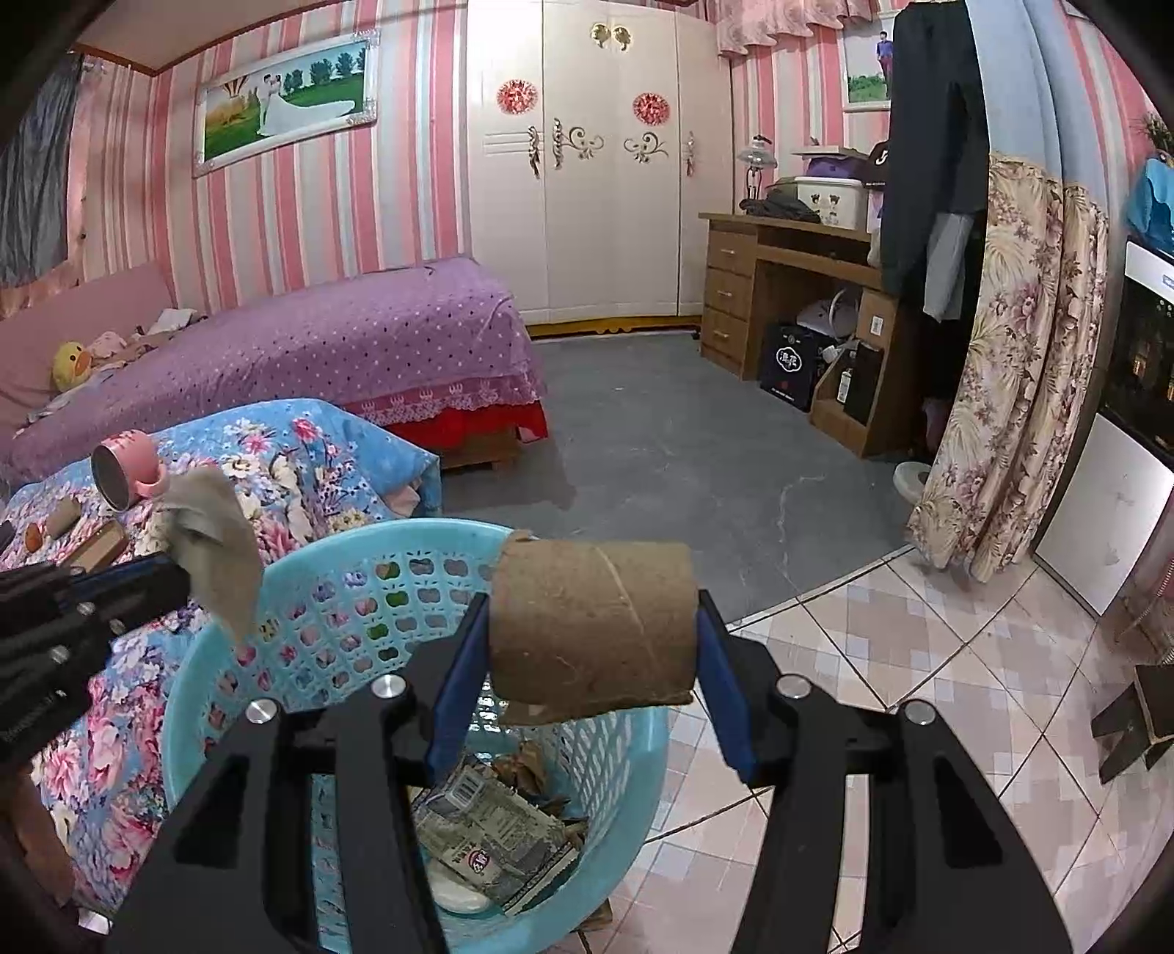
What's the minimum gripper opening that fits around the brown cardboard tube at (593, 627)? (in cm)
Roughly 5.0 centimeters.

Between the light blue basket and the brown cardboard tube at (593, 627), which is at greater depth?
The light blue basket.

